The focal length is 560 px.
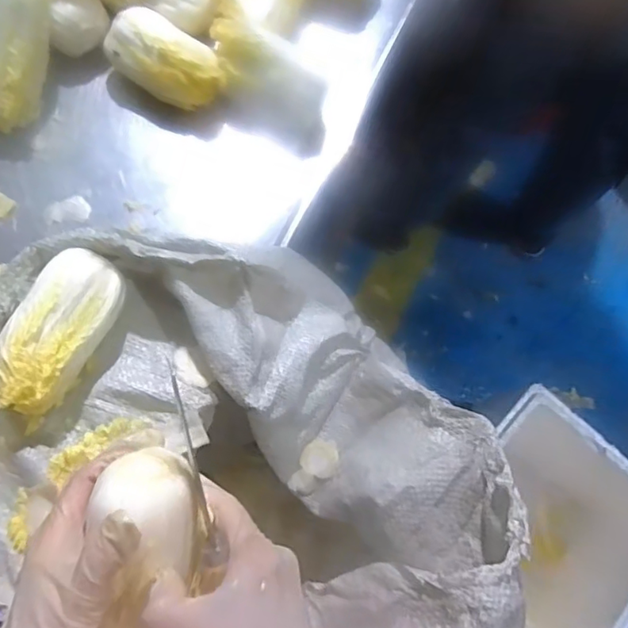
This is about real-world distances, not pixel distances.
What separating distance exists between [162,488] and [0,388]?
22.1cm

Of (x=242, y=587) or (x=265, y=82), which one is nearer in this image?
(x=242, y=587)

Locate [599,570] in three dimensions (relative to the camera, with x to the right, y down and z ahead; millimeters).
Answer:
(547, 492, 1152)

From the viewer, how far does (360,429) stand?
1.853 ft

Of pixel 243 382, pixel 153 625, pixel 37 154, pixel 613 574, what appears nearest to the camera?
pixel 153 625

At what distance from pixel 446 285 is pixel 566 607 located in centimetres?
68.7

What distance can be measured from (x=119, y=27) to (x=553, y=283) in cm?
114.0

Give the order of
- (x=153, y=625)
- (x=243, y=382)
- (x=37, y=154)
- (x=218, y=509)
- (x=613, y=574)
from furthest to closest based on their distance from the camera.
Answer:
1. (x=613, y=574)
2. (x=37, y=154)
3. (x=243, y=382)
4. (x=218, y=509)
5. (x=153, y=625)

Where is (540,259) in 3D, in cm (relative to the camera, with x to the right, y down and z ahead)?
(53.9, -13.3, 137.6)

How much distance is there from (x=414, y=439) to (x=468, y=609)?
16.3cm

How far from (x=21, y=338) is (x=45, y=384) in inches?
1.71

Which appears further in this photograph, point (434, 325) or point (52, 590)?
point (434, 325)

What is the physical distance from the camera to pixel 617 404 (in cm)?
132.7

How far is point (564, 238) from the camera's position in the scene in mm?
1372

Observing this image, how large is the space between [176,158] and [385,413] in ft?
1.124

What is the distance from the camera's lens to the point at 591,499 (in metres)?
1.179

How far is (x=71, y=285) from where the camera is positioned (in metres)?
0.468

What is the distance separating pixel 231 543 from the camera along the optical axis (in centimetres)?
33.1

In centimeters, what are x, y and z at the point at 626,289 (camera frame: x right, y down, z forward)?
(73.0, -6.2, 136.6)

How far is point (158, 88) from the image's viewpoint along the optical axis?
55.7 cm

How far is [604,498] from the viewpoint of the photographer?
1166 millimetres

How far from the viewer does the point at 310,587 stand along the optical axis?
0.443m
